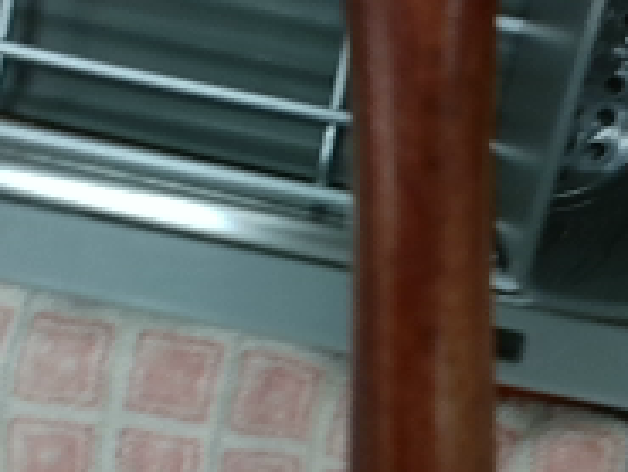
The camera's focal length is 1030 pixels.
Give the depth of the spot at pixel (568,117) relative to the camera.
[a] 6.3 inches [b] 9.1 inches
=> a
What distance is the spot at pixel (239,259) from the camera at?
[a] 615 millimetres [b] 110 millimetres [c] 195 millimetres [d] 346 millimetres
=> c
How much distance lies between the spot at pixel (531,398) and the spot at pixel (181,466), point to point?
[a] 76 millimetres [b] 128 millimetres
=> a
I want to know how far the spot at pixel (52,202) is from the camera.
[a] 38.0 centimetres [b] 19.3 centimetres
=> b
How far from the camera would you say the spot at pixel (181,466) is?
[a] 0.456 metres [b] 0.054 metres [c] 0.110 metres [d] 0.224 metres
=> d
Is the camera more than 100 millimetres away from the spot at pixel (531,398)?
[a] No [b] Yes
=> b
